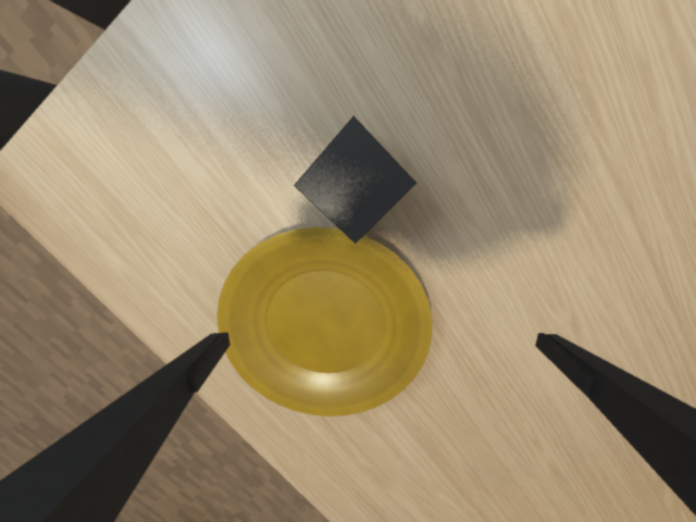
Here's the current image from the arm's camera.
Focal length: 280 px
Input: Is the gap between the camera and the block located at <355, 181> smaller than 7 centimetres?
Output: no
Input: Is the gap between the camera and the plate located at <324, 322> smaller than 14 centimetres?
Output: no
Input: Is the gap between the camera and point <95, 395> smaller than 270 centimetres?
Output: yes
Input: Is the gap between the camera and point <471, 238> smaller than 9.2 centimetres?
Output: no
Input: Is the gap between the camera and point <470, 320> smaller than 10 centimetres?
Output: no
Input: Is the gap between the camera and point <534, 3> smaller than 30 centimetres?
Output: yes
